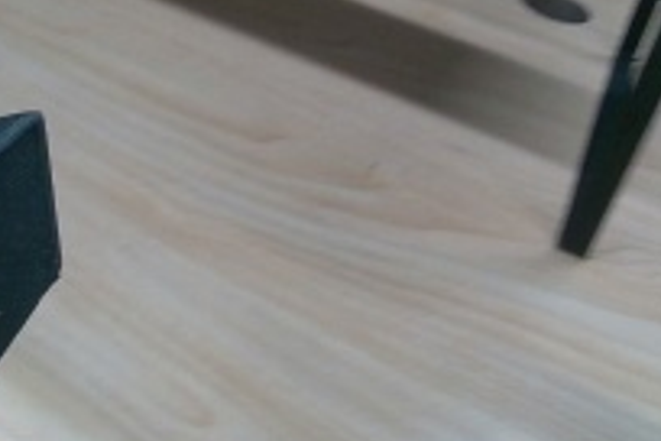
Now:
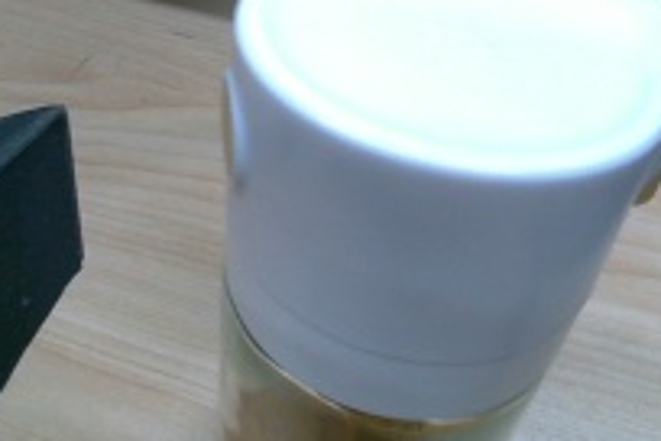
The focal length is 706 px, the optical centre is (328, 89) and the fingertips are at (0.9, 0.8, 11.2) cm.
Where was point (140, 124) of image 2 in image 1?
[437, 248]
